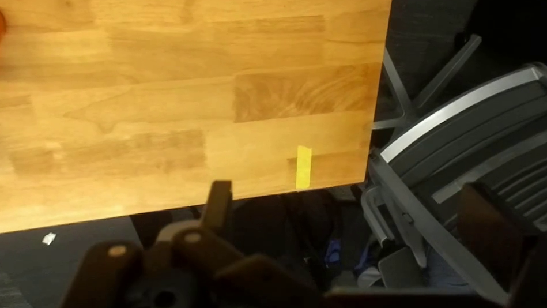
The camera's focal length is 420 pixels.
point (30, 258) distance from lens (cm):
99
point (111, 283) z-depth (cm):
9
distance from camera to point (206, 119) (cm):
62
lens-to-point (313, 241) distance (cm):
169
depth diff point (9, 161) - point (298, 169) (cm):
-12
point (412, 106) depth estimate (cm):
141
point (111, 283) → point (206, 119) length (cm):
53
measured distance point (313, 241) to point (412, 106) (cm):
65
